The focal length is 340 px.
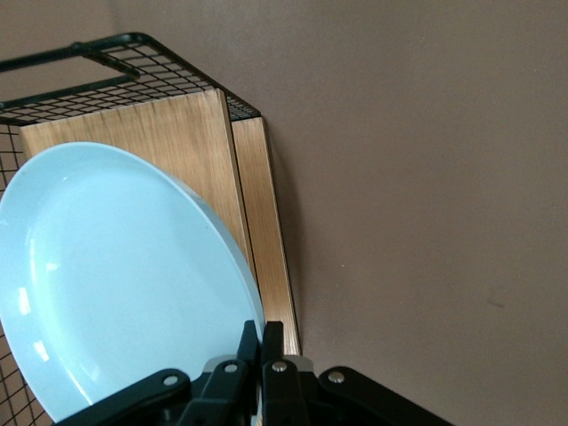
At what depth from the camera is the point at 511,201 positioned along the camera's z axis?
1.193ft

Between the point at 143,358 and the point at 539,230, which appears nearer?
the point at 143,358

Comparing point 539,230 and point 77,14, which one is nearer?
point 539,230

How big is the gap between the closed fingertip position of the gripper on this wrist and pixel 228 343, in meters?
0.02

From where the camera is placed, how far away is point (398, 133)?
0.37 m

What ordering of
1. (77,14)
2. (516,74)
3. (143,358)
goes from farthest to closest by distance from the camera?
(77,14), (516,74), (143,358)

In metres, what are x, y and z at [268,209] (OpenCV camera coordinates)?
(-0.019, -0.005, 0.373)

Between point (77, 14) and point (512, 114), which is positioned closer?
point (512, 114)

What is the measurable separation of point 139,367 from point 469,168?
356 millimetres

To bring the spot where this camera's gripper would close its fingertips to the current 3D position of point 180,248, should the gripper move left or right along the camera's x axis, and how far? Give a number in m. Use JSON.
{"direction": "left", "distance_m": 0.043}

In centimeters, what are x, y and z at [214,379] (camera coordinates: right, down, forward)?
(-2.3, 5.3, 10.9)

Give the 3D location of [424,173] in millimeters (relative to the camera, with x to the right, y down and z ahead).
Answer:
(150, -44, 372)

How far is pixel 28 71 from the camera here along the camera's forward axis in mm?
405

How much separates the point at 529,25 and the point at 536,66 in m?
0.04

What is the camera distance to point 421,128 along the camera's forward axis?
36.6 centimetres

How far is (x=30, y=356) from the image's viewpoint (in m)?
0.20

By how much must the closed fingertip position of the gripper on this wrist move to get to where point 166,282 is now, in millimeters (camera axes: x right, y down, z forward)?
(-53, -23, 19)

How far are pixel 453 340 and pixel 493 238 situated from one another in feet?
0.42

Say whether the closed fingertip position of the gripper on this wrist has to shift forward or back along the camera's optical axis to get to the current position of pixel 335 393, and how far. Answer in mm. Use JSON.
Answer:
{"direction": "back", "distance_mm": 62}

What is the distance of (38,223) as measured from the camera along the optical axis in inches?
7.71

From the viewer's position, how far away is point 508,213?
365mm

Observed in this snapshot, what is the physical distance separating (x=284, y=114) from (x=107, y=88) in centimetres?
20.5

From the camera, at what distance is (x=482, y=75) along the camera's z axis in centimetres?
35.0

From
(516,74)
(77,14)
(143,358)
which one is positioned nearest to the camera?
(143,358)

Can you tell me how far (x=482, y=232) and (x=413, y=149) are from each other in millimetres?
118

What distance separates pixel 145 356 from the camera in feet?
0.64

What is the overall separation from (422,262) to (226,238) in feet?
0.97
